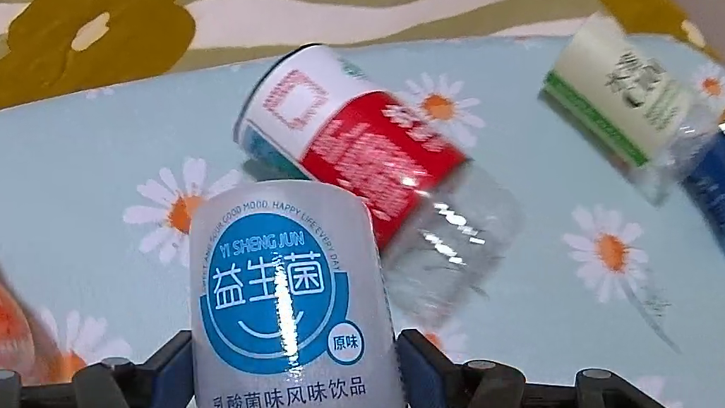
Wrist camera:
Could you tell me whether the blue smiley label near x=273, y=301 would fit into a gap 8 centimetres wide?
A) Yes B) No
A
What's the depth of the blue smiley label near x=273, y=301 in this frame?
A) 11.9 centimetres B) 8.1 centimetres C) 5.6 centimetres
A
